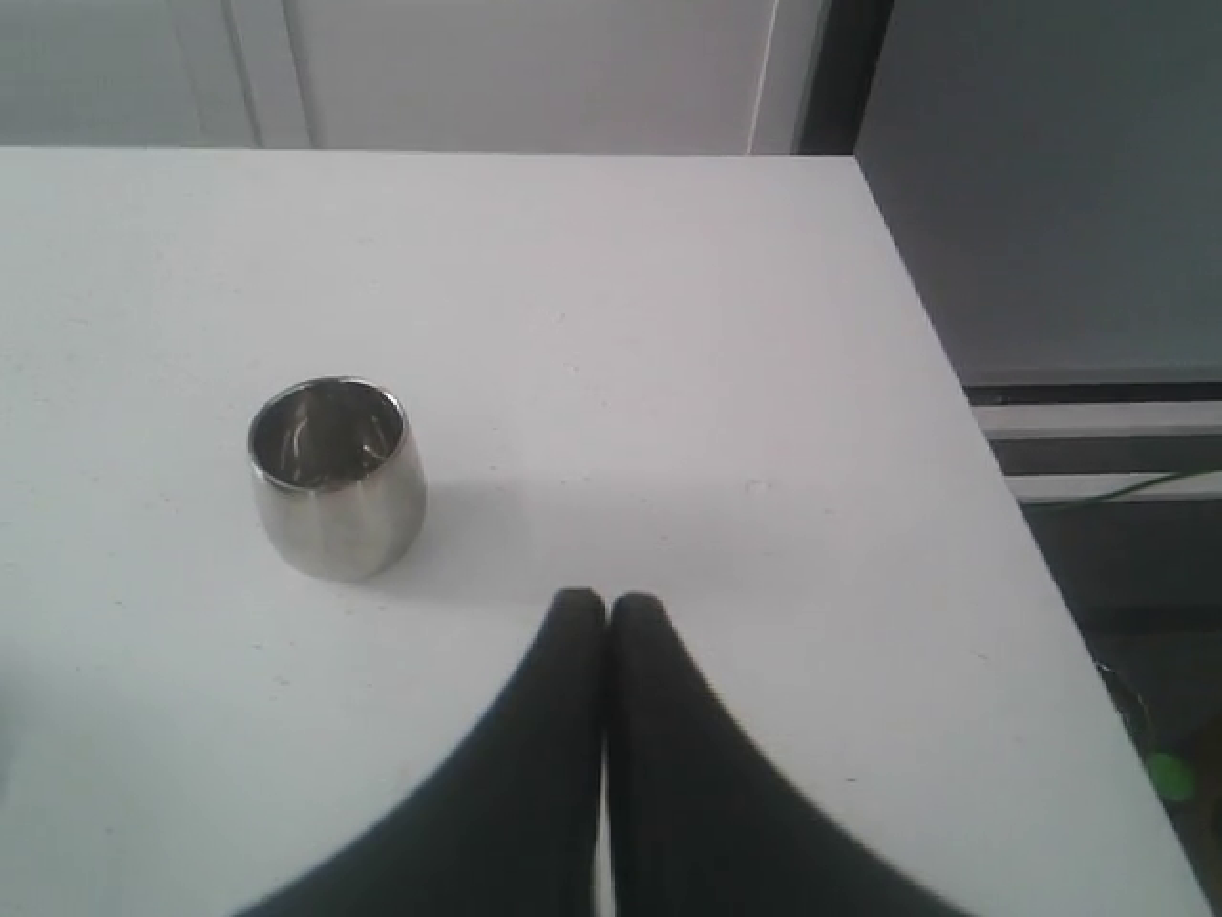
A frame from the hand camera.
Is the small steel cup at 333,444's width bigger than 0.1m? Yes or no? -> no
